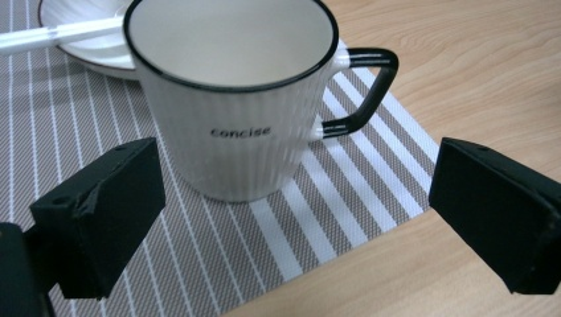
[request] What distance separates the surface at (x=156, y=255) from the camera? (Unit: meters) Return JSON.
[reply] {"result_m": 0.159}
[request] Work out how far the surface at (x=254, y=108) is from the camera's viewpoint. (Unit: meters) Return JSON.
[reply] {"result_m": 0.107}
[request] Does the surface at (x=39, y=172) lie farther from the camera than the surface at (x=291, y=110)? Return JSON.
[reply] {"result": true}
[request] Which is at a greater distance from the camera, the surface at (x=142, y=226) or the surface at (x=556, y=171)? Return JSON.
[reply] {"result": "surface at (x=556, y=171)"}
[request] distance from camera to the surface at (x=482, y=267)? (Unit: meters) Return JSON.
[reply] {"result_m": 0.170}
[request] I need the actual distance from the surface at (x=254, y=108) to the surface at (x=291, y=110), not the on-screen one. (Unit: meters) Return JSON.
[reply] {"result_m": 0.017}
